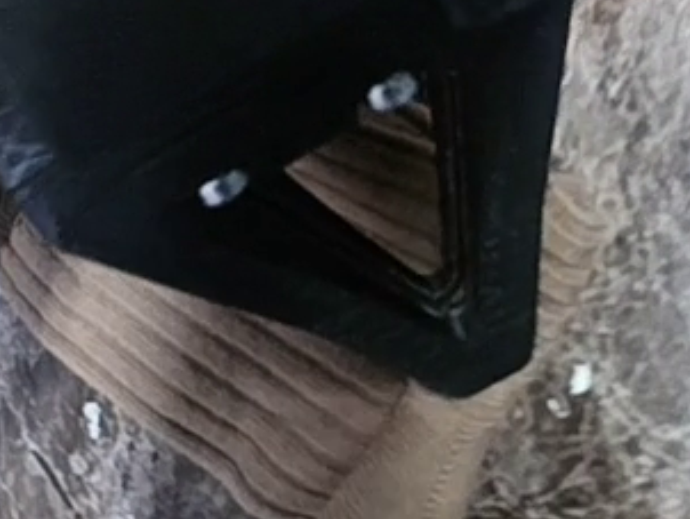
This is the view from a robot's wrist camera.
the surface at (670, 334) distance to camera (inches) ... 5
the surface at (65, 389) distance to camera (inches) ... 7
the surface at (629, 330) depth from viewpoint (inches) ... 5
